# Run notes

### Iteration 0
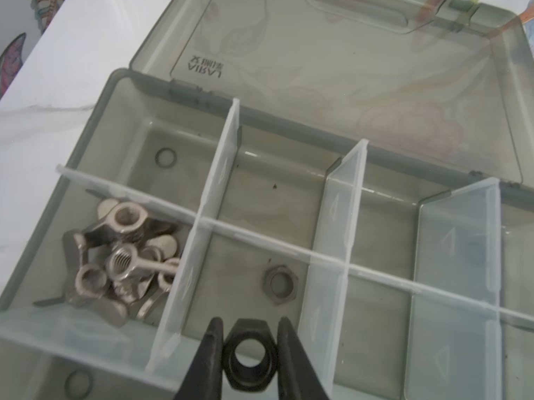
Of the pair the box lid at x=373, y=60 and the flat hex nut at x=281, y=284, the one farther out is the box lid.

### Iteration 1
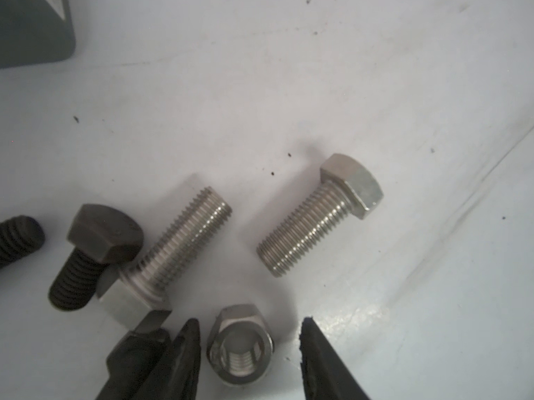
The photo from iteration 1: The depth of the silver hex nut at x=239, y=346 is 4 inches.
